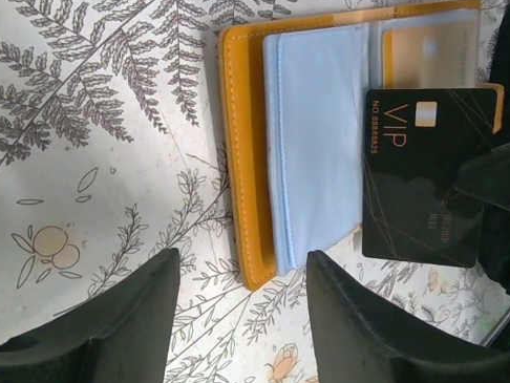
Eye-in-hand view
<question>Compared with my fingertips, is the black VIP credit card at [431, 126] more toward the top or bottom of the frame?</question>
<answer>top</answer>
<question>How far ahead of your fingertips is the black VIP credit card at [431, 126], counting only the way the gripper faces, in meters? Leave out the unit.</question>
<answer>0.070</answer>
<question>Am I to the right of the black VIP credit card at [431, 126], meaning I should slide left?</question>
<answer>no</answer>
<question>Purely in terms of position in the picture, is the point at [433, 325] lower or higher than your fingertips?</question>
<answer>lower</answer>
